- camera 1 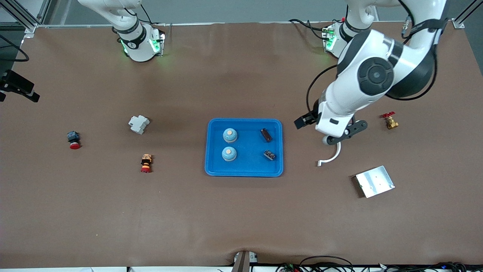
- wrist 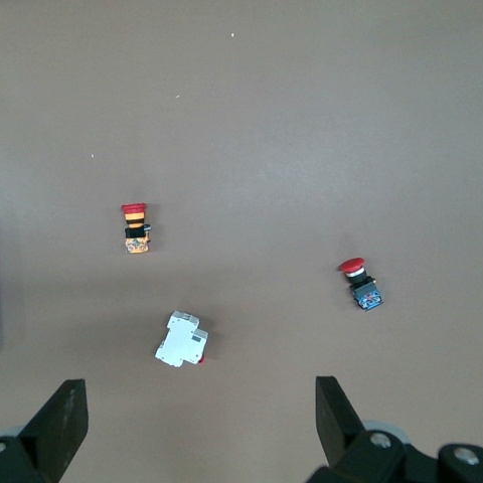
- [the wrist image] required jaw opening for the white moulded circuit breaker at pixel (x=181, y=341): 0.062 metres
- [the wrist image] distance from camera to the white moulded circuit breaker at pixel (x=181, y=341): 0.613 metres
